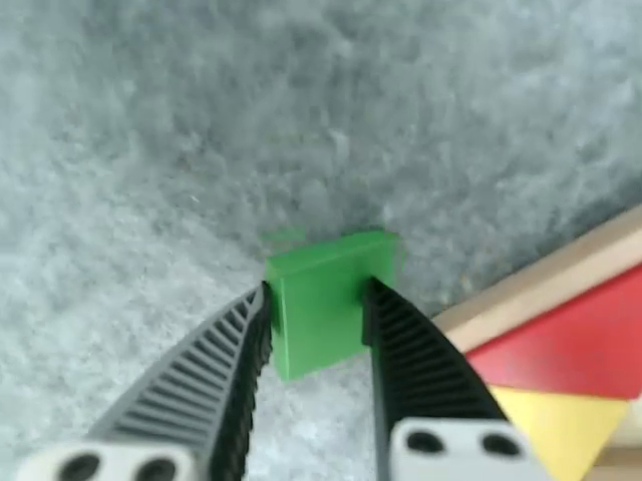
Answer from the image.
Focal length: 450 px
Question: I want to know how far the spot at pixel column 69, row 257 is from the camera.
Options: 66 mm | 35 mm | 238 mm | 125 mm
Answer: 125 mm

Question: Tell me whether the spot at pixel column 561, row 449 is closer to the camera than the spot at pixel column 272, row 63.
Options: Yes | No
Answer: No

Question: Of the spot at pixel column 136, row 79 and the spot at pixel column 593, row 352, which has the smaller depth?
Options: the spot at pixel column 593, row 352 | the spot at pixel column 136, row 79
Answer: the spot at pixel column 136, row 79

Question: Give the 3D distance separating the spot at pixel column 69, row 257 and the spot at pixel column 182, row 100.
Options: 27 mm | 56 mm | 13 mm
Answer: 56 mm

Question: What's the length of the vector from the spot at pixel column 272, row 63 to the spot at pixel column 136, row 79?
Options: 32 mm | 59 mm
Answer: 32 mm

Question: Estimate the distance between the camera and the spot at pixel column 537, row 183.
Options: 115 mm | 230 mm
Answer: 115 mm

